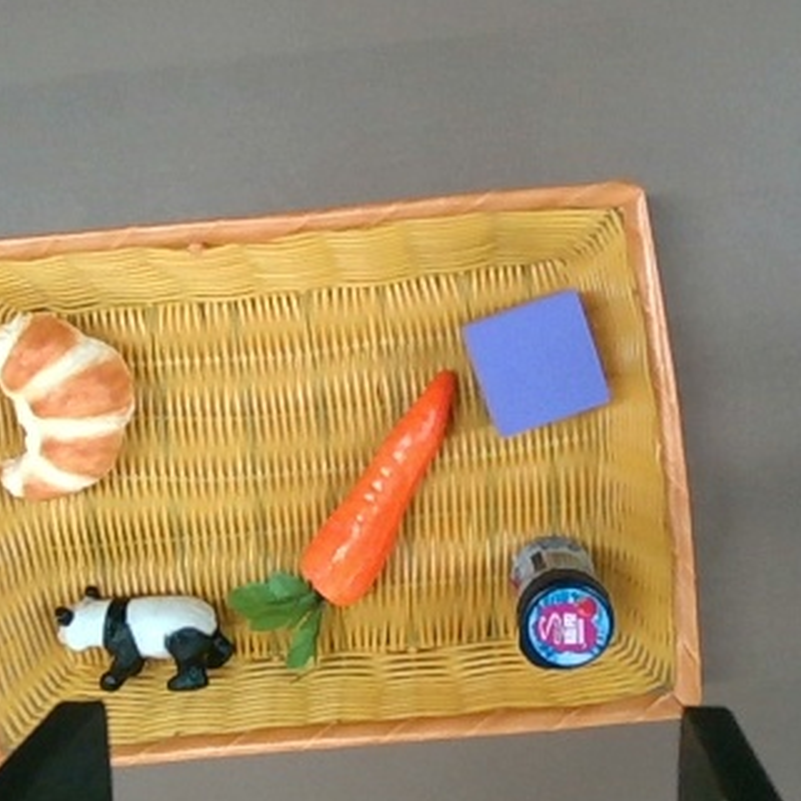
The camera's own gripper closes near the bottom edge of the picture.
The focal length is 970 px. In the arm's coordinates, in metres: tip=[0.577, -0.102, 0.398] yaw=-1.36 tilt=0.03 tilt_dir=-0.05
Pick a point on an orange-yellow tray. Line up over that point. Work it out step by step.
Orange-yellow tray: at (273, 225)
Going straight down, the gripper lands at: (433, 464)
Error right in the image: about -0.078 m
Error up in the image: about 0.129 m
Image right, in the arm's axes = (cos(yaw), sin(yaw)) = (cos(-1.36), sin(-1.36)) = (0.209, -0.978)
Image up, in the arm's axes = (-sin(yaw), cos(yaw)) = (0.978, 0.209)
Move = error right * image right + error up * image up = -0.078 * (0.209, -0.978) + 0.129 * (0.978, 0.209) = (0.110, 0.103) m
Goal = tip + move = (0.577, -0.102) + (0.110, 0.103) = (0.687, 0.001) m
Distance to move = sqrt(0.110^2 + 0.103^2) = 0.151 m
Lined up to begin with (within 0.02 m)? 0.151 >= 0.02, so no
